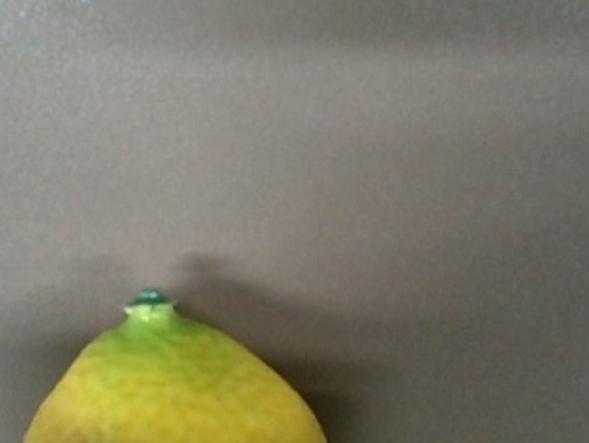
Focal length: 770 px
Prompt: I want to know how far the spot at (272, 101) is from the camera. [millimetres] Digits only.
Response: 145

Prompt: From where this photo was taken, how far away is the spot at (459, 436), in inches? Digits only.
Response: 6.7

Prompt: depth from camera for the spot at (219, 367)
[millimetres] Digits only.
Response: 138

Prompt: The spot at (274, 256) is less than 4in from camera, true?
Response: nope

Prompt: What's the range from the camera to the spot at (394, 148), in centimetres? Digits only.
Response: 14.8

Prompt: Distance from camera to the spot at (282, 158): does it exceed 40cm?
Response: nope

